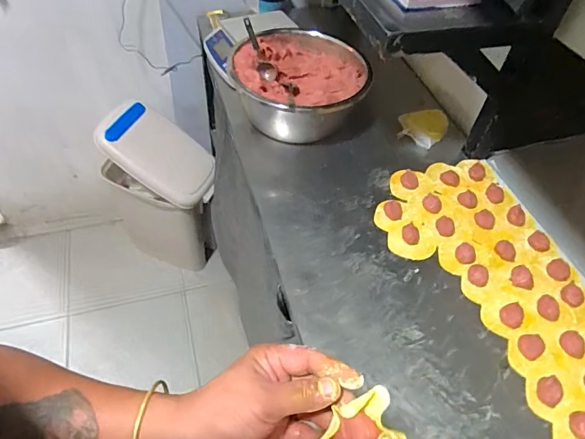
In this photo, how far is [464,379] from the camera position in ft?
1.949

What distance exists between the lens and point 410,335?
2.072ft

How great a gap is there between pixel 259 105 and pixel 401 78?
0.432 metres

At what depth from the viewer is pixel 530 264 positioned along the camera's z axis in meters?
0.721

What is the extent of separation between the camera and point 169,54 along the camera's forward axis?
1143 mm

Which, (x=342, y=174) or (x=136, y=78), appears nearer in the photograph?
(x=342, y=174)

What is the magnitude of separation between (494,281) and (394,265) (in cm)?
16.3

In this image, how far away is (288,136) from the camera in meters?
0.865

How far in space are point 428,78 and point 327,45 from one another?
0.295 m

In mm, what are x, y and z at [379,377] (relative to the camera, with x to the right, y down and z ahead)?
(121, 218, 589)

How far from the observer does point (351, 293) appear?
0.675 m

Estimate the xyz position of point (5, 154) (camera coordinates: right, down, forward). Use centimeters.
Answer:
(-97.4, -22.1, 144.4)

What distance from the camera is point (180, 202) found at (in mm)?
1264

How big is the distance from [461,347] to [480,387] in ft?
0.189

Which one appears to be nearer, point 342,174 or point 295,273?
point 295,273

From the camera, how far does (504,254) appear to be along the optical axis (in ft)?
2.384

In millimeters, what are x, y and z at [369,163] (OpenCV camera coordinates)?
(156, -114, 859)

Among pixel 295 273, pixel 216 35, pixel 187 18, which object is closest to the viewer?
pixel 295 273

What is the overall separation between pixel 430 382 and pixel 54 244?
59.52 inches

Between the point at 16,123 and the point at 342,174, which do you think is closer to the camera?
the point at 342,174

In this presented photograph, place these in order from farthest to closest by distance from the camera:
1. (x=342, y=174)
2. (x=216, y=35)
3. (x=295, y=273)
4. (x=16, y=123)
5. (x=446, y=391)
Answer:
(x=16, y=123), (x=216, y=35), (x=342, y=174), (x=295, y=273), (x=446, y=391)

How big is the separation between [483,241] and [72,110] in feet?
4.093

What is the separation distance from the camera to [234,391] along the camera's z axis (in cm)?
33.0
